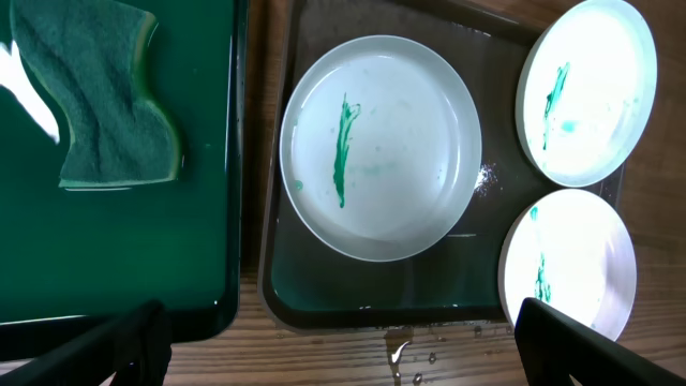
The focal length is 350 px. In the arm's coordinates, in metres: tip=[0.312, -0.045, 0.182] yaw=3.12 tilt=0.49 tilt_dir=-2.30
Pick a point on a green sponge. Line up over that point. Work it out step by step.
Green sponge: pixel (81, 38)
Spot straight below the gripper: (263, 216)
Error right in the image ≈ -0.106 m
Error up in the image ≈ 0.114 m
Image right, in the arm's axes = (cos(yaw), sin(yaw)) = (cos(3.12), sin(3.12)) = (-1.000, 0.022)
Image up, in the arm's axes = (-sin(yaw), cos(yaw)) = (-0.022, -1.000)
Move = error right · image right + error up · image up = -0.106 · (-1.000, 0.022) + 0.114 · (-0.022, -1.000) = (0.103, -0.116) m
Goal = tip + move = (0.312, -0.045) + (0.103, -0.116) = (0.415, -0.161) m
Distance to move = √(0.103² + (-0.116)²) = 0.155 m
Lined up before moving (within 0.02 m)? 0.155 ≥ 0.02, so no
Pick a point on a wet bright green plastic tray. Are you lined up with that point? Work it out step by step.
Wet bright green plastic tray: pixel (105, 250)
Spot straight below the gripper: (263, 216)
Error right in the image ≈ -0.110 m
Error up in the image ≈ -0.020 m
Image right, in the arm's axes = (cos(yaw), sin(yaw)) = (cos(3.12), sin(3.12)) = (-1.000, 0.022)
Image up, in the arm's axes = (-sin(yaw), cos(yaw)) = (-0.022, -1.000)
Move = error right · image right + error up · image up = -0.110 · (-1.000, 0.022) + (-0.020) · (-0.022, -1.000) = (0.110, 0.018) m
Goal = tip + move = (0.312, -0.045) + (0.110, 0.018) = (0.422, -0.027) m
Distance to move = √(0.110² + 0.018²) = 0.111 m
Lined up (within 0.02 m)? 0.111 ≥ 0.02, so no
